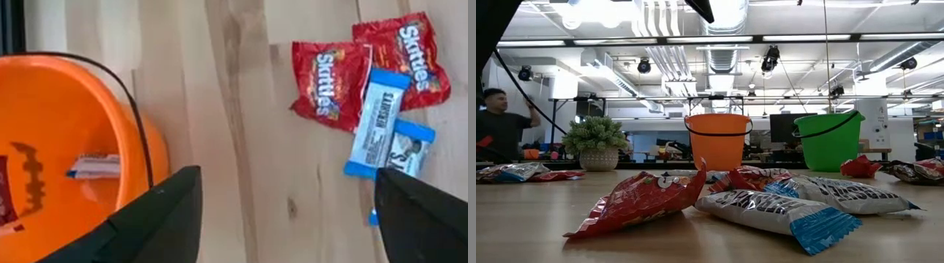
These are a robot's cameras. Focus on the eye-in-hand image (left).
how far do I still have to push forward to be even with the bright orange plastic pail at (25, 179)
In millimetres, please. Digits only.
245
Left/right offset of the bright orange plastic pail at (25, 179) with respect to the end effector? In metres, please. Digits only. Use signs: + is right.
-0.218
